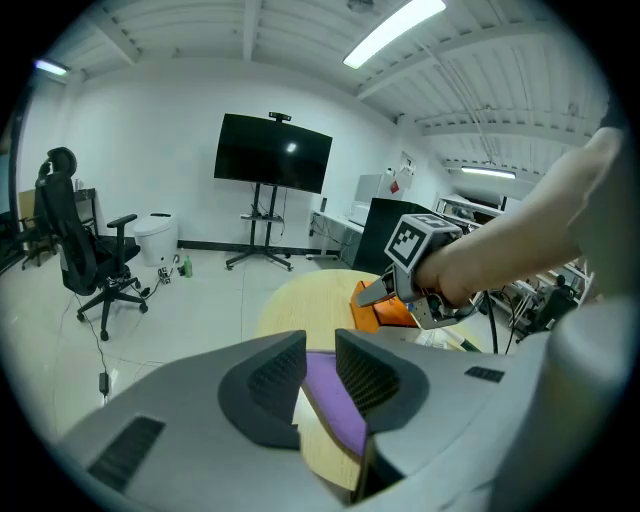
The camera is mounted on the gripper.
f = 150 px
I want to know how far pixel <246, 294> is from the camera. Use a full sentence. From the viewpoint of this photo, pixel <246, 294> is 1.77 meters away.
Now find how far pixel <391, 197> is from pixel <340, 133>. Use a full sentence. A straight line from pixel <340, 133> to pixel <391, 197> would be 1.78 meters long.
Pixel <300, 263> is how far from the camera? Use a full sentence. The camera sees pixel <300, 263> at a depth of 3.02 meters.
